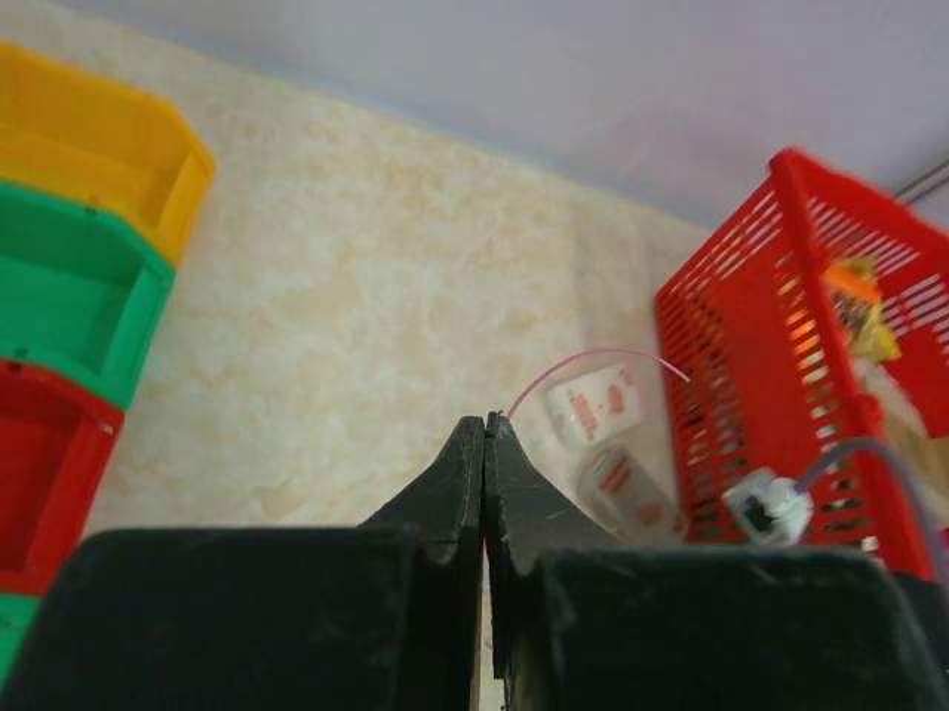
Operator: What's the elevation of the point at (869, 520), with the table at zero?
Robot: 21.2 cm
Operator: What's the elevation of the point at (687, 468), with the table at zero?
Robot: 2.1 cm
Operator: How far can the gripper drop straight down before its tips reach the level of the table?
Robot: 34.1 cm
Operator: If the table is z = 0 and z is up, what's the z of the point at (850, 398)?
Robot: 23.0 cm
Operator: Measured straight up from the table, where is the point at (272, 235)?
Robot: 0.0 cm
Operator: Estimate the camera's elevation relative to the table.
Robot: 46.6 cm
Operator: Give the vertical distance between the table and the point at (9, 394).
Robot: 4.7 cm
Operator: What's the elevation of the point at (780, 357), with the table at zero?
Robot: 17.2 cm
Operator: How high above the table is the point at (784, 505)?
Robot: 22.5 cm
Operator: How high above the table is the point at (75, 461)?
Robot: 4.4 cm
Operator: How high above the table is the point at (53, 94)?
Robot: 5.3 cm
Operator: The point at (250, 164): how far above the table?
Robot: 0.0 cm
